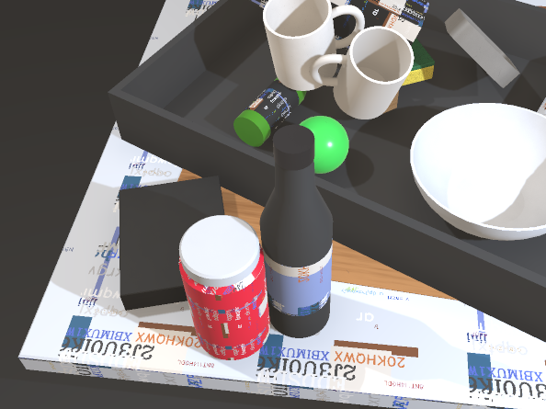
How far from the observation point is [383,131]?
0.81m

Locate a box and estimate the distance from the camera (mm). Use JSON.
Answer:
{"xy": [160, 237], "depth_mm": 686}

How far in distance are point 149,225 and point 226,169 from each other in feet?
0.34

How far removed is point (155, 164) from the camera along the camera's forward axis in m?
0.80

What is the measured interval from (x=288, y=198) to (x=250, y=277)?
3.03 inches

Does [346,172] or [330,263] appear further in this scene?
[346,172]

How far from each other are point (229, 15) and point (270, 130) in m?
0.21

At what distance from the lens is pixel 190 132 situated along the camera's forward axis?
0.73 meters

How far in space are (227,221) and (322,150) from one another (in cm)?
20.1

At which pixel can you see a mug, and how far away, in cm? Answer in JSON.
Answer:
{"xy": [301, 19], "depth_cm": 79.3}

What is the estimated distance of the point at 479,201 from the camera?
72.6 cm

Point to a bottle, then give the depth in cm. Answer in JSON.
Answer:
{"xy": [297, 238], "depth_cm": 52.6}

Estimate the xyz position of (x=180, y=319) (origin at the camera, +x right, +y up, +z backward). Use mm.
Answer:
(-90, -112, -655)

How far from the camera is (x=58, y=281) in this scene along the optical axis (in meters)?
0.69

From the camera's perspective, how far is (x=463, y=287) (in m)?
0.64

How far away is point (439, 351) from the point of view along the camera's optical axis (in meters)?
0.62

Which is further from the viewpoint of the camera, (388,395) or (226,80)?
(226,80)

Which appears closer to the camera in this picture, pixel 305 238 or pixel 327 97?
pixel 305 238

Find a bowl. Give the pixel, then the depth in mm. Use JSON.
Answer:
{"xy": [491, 170], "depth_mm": 753}

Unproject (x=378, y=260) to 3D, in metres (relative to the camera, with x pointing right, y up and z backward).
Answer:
(0.107, -0.057, -0.686)

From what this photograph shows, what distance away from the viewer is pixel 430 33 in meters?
0.93
